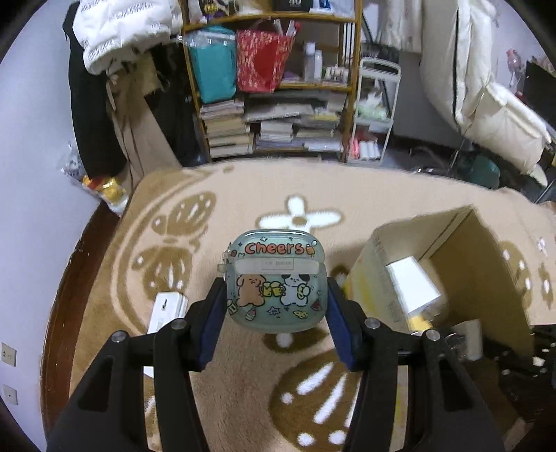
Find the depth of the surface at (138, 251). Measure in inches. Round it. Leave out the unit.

11

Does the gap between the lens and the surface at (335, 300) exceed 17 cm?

no

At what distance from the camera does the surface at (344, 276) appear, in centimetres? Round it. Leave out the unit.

24

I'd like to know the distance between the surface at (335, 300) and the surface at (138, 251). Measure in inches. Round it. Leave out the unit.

12

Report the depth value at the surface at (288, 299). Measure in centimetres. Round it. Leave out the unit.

10

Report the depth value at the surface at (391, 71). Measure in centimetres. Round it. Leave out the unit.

63

